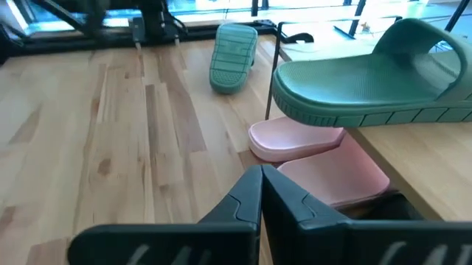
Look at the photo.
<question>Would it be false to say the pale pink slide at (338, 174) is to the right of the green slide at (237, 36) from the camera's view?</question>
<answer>no</answer>
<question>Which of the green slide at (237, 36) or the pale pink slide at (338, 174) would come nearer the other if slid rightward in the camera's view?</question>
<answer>the green slide</answer>
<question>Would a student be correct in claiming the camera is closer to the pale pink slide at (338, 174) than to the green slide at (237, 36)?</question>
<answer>yes</answer>
